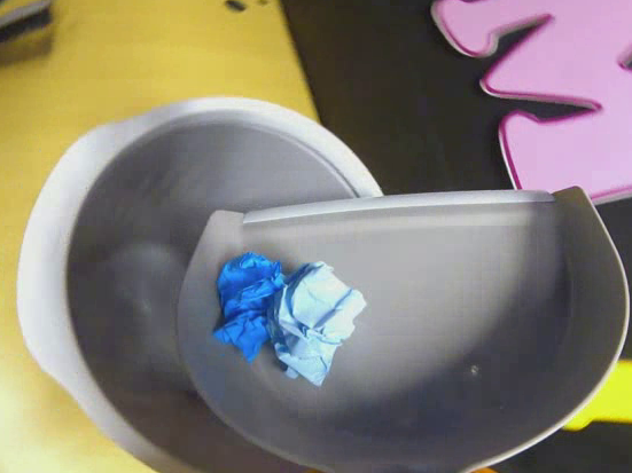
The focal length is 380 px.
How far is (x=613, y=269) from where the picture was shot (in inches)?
4.76

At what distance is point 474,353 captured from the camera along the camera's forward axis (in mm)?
148

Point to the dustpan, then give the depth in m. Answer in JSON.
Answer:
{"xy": [458, 336], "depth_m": 0.154}

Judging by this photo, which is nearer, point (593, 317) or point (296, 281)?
point (593, 317)

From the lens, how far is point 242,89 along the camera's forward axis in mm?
530

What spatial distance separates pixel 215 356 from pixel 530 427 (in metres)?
0.139

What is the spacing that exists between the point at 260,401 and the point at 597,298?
16.3 cm

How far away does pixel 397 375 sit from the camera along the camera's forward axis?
0.503ft

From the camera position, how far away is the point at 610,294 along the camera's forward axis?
4.60 inches

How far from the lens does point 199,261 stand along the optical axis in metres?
0.177

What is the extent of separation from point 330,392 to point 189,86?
1.599ft

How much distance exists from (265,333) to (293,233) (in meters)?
0.060

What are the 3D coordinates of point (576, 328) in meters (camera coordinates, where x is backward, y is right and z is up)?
(-0.130, 0.117, -0.043)

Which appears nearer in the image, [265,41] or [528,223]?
[528,223]

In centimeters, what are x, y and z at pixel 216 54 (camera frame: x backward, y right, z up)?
(-51.2, -17.5, 33.8)

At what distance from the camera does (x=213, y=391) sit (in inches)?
5.26

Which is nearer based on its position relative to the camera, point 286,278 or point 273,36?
point 286,278

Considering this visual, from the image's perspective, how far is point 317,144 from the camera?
19.4cm
